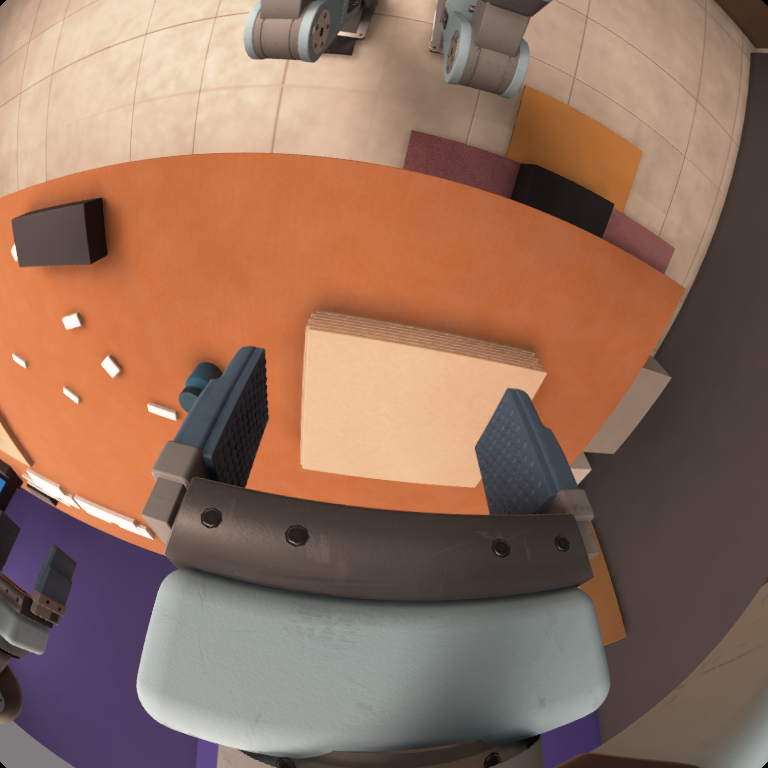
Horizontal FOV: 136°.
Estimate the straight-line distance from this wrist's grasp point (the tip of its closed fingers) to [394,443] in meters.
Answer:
0.308

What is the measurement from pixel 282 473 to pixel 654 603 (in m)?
1.662

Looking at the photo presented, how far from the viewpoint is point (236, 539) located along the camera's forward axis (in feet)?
0.173

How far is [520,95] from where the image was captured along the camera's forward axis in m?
0.649

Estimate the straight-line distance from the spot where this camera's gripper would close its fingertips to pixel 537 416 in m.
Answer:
0.061

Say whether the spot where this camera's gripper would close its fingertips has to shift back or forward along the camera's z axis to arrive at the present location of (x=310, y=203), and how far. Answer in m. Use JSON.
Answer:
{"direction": "forward", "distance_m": 0.155}

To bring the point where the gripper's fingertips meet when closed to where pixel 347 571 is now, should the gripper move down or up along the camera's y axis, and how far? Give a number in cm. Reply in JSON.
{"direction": "down", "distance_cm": 2.6}

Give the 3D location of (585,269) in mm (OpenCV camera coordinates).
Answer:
(241, -137, 320)

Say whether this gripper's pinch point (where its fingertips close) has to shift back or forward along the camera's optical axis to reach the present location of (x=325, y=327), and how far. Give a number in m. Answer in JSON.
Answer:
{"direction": "forward", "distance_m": 0.201}

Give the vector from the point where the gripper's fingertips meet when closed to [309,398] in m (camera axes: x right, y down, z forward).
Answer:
(-0.089, 0.009, 0.250)

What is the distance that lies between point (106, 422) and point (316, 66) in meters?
1.083

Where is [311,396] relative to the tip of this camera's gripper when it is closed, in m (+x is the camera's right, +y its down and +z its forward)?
(-0.086, 0.007, 0.248)

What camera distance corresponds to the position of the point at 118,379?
42.5cm

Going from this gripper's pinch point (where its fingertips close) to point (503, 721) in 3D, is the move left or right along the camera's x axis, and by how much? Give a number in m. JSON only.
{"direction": "right", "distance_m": 0.021}

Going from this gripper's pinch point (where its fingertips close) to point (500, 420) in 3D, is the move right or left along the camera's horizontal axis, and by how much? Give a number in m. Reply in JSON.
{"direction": "right", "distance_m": 0.048}

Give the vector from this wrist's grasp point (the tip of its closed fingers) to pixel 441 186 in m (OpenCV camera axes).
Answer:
(0.057, -0.202, 0.144)

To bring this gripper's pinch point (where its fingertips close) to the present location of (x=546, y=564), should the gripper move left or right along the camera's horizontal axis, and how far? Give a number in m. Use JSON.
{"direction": "right", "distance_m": 0.037}

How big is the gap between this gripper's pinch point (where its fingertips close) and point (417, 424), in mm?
283

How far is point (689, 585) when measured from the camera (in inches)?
28.36

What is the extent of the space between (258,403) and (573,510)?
112mm
